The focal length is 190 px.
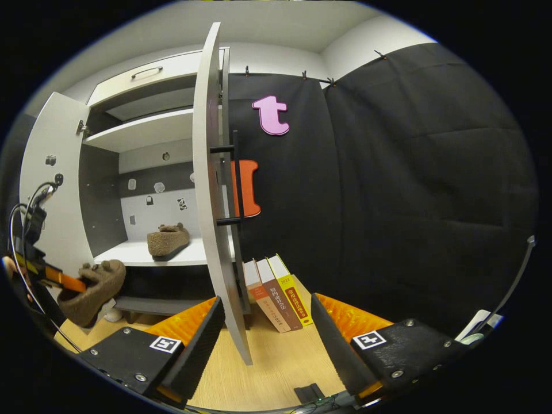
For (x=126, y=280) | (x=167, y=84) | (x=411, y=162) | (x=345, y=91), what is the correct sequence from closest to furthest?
(x=167, y=84) < (x=126, y=280) < (x=411, y=162) < (x=345, y=91)

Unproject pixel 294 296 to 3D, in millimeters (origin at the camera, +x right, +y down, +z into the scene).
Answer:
(60, 313, 506)

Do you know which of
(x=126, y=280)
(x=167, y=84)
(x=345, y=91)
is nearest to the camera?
(x=167, y=84)

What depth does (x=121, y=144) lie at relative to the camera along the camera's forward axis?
1.714 feet

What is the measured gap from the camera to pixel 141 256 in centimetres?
46.0

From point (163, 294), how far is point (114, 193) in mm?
552

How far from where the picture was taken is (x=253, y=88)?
932 millimetres

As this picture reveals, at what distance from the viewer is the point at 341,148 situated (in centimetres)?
111.2

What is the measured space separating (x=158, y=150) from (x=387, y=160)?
1121mm

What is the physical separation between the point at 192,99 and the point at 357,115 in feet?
3.05

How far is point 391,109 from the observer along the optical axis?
695 millimetres

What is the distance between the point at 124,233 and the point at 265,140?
0.93 metres

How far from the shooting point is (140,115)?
596mm

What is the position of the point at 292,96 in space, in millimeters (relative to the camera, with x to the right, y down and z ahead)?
(121, -814, 1006)

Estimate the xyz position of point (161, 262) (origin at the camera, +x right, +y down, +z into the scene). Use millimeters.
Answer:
(-324, 180, 433)

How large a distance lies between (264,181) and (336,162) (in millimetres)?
489

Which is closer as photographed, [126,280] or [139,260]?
[139,260]

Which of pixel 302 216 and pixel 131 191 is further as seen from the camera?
pixel 302 216

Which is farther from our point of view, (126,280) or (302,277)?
(302,277)

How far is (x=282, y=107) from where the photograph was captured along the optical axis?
980 millimetres

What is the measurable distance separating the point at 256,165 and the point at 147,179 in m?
0.56

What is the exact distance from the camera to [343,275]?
1.11 meters

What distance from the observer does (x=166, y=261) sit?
437 millimetres
